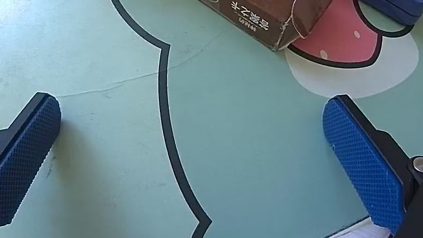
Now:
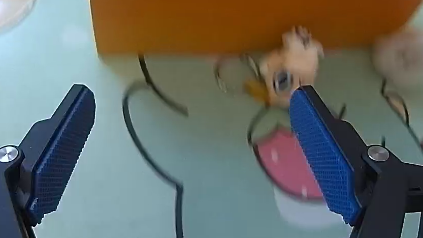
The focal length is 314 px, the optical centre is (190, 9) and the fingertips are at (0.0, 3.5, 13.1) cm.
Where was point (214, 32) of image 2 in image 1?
out of view
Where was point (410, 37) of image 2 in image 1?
out of view
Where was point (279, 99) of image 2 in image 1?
out of view
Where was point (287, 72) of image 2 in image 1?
out of view
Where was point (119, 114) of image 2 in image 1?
out of view
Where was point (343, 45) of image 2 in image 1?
out of view
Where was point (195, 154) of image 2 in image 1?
[184, 12]
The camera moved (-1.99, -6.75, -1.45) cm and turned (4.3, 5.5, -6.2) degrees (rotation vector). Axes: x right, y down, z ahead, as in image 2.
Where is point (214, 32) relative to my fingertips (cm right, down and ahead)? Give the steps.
Same point in image 1: out of view, so can't triangulate
Depth by eye ≈ 18.2 cm
Right of the camera = (x - centre x) · depth / focal length = (214 - 190) · 18.2 / 314 = 1.4 cm
Down from the camera = (y - centre y) · depth / focal length = (32 - 9) · 18.2 / 314 = 1.3 cm
Offset = (right, down, depth) - fingertips = (1.4, 1.3, 18.2) - (0.0, 3.5, 13.1) = (1.4, -2.2, 5.1) cm
Would the fingertips close on that exact spot? no
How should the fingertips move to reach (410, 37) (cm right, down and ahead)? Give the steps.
Same point in image 1: out of view, so can't triangulate
Depth by eye ≈ 18.7 cm
Right of the camera ≈ 16.0 cm
Down from the camera ≈ 2.0 cm
Offset = (right, down, depth) - fingertips = (16.0, 2.0, 18.7) - (0.0, 3.5, 13.1) = (16.0, -1.5, 5.6) cm
Would the fingertips close on that exact spot? no
